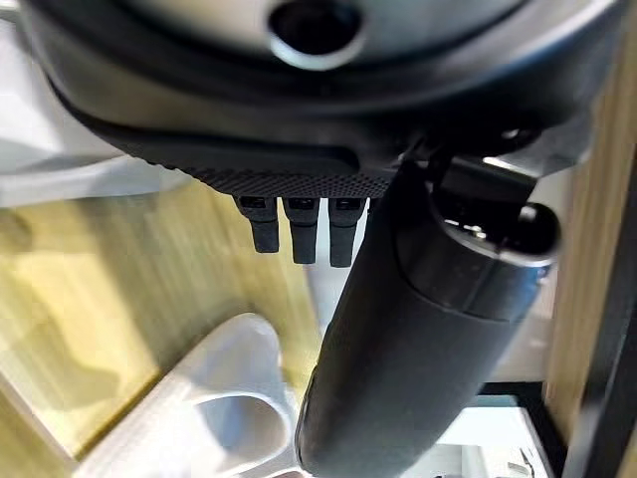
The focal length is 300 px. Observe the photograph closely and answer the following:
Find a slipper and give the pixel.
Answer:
[214, 407]

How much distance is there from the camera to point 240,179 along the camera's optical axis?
3.36 inches

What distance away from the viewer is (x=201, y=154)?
0.213ft

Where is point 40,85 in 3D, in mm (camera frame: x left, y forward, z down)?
(127, 129, -71)

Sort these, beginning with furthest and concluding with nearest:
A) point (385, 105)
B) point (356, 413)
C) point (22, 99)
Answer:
point (22, 99)
point (356, 413)
point (385, 105)

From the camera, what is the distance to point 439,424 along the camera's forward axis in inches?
2.85

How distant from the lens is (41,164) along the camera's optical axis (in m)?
0.142

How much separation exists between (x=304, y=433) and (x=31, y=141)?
16.7 centimetres

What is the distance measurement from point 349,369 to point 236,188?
0.197ft

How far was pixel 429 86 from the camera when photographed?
4.9 centimetres

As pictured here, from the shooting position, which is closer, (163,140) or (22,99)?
(163,140)

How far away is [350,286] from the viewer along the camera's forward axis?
70 millimetres

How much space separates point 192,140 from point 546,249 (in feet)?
0.228

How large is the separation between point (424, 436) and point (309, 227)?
11.1 cm

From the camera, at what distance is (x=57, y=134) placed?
5.98 inches

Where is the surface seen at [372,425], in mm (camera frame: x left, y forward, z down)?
(-10, 74, 43)

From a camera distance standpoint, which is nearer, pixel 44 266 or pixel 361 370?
pixel 361 370

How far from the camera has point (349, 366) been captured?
0.070 metres
